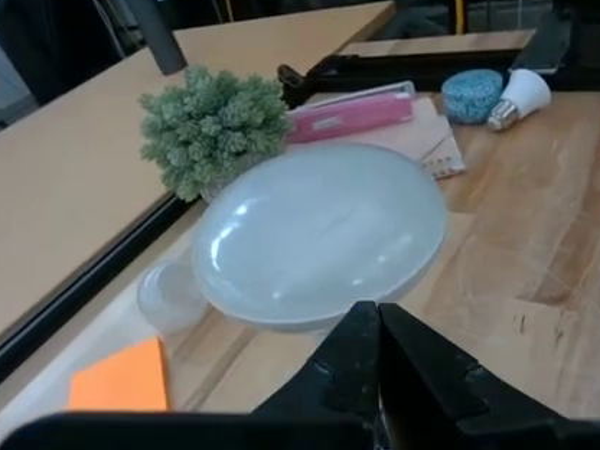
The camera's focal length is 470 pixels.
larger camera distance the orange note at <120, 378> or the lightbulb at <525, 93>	The lightbulb.
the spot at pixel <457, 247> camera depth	36.4 centimetres.
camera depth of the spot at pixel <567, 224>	34.7 centimetres.
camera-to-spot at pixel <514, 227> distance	36.2 centimetres.
